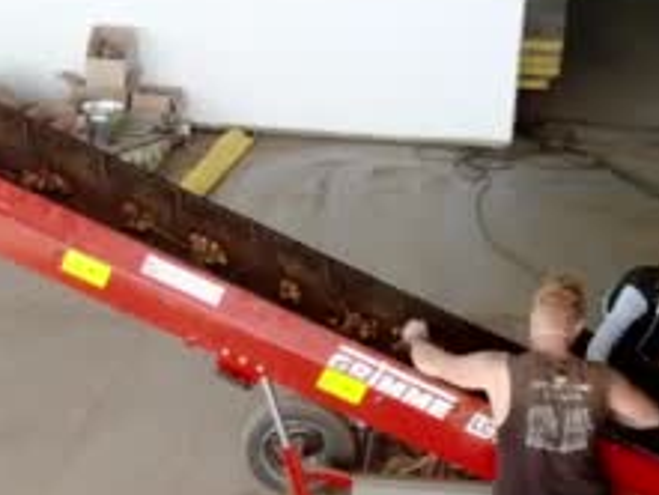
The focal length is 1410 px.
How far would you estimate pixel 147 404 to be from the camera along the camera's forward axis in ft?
18.9

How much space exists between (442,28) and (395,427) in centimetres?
480

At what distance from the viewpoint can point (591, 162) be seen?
8503 millimetres

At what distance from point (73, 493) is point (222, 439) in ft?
2.19

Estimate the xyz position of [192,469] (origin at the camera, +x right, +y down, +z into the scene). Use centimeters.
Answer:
(-52, 85, 531)

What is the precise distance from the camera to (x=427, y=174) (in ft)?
27.2

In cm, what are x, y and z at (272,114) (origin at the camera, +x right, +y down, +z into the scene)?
(-36, -82, 879)

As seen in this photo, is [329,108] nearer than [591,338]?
No

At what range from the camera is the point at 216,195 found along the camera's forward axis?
7941mm

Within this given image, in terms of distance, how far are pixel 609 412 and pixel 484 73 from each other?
16.2 ft

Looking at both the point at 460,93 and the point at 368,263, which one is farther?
the point at 460,93

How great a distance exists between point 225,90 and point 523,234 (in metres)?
2.27

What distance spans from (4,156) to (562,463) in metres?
1.83

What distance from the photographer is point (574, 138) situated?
29.2 ft

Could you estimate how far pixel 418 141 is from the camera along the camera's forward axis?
8.75 meters

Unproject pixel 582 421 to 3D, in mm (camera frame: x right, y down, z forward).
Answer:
(668, 462, 3739)

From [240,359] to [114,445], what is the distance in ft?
5.59

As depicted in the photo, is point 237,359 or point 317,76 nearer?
point 237,359

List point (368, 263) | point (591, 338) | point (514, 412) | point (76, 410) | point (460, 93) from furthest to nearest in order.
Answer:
point (460, 93) → point (368, 263) → point (76, 410) → point (591, 338) → point (514, 412)

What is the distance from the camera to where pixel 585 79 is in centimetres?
992

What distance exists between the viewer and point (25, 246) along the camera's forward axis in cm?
374

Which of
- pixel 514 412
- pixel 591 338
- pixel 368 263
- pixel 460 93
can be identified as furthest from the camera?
pixel 460 93

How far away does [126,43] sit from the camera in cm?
858
